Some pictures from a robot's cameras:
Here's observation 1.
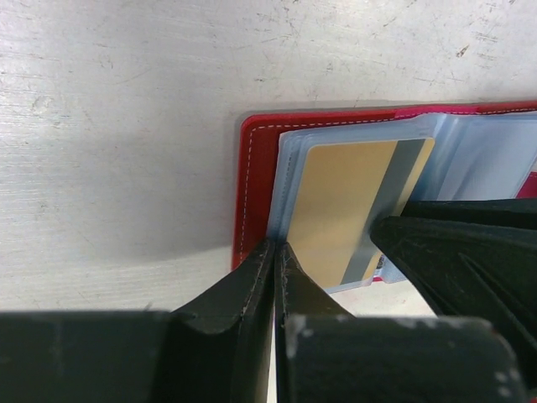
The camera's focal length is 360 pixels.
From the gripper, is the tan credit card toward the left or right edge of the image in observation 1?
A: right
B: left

A

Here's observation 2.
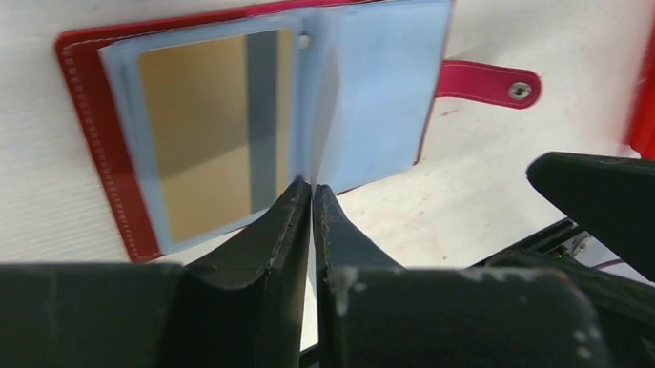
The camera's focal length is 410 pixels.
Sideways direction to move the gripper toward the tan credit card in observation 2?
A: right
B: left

B

